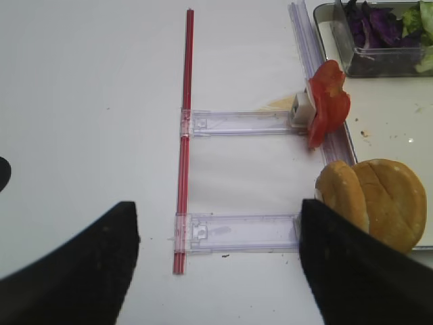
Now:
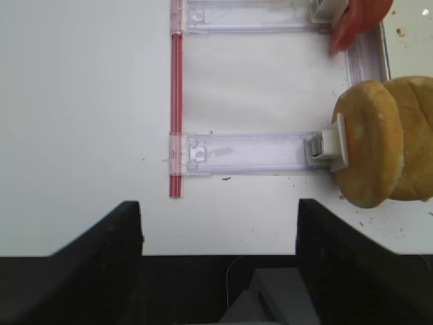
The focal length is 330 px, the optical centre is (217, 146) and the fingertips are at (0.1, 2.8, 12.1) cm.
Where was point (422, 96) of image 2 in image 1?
[380, 173]
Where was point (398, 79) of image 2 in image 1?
[361, 162]
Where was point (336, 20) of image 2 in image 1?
[310, 124]
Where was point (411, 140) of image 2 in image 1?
[377, 209]
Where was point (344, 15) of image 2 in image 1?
[314, 119]
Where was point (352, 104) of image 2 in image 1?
[326, 181]
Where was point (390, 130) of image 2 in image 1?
[353, 192]
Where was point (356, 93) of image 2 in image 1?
[327, 170]
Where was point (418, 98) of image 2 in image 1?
[377, 174]
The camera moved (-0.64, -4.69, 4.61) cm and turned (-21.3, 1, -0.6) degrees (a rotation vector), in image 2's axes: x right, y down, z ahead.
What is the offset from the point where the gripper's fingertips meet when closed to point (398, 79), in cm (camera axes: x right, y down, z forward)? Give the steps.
In image 1: (361, 162)
Lens distortion: small
Corrected for the turn = (361, 162) rotated by (21.3, -1, 0.6) degrees = (362, 37)
Shift in y = 37 − 79 = -42 px
Pixels from centre = 37 − 146 = -109 px
Depth = (focal length × move down − pixels from centre × move ahead) / shift = (330 × (-4.69) − (-109) × 4.61) / (-42) = (-1547.7 − (-502.49)) / (-42) = -1045.21 / (-42) = 24.9 cm
Right of the camera ≈ 13.4 cm
Down from the camera ≈ -5.0 cm
Offset = (right, down, depth) − fingertips = (13.4, -5.0, 24.9) − (0.1, 2.8, 12.1) = (13.3, -7.8, 12.8) cm
Between the fingers? no
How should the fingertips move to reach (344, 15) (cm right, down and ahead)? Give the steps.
In image 1: (314, 119)
Lens distortion: small, but the parallax is too slight for a reliable depth
Estimated depth ≈ 28.0 cm
Right of the camera ≈ 10.6 cm
Down from the camera ≈ -11.0 cm
Offset = (right, down, depth) − fingertips = (10.6, -11.0, 28.0) − (0.1, 2.8, 12.1) = (10.5, -13.8, 15.9) cm
Between the fingers? no
